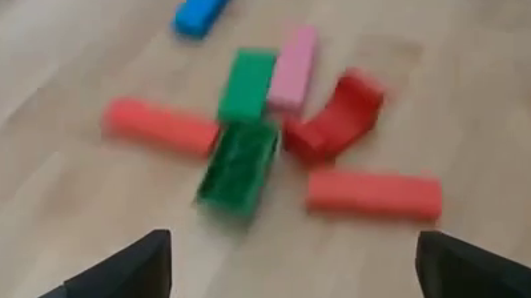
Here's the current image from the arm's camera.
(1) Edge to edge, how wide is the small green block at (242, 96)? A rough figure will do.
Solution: Approximately 1 in
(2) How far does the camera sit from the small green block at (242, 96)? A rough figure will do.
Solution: Approximately 11 in
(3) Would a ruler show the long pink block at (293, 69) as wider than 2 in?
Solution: No
